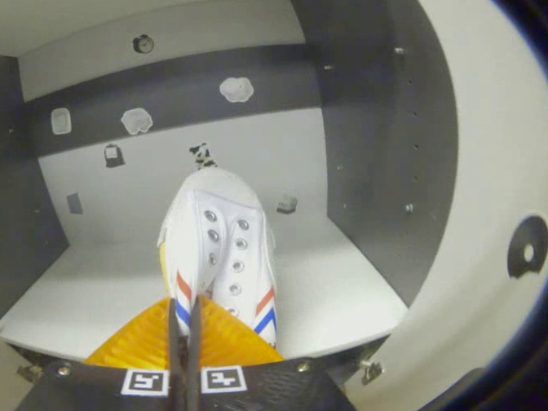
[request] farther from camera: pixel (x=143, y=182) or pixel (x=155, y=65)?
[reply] pixel (x=143, y=182)
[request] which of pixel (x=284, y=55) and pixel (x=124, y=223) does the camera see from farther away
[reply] pixel (x=124, y=223)
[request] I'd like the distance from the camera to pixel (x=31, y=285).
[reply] approximately 38.8 centimeters
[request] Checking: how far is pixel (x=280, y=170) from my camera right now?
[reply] approximately 60.1 centimeters
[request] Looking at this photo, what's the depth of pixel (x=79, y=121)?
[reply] approximately 43.7 centimeters
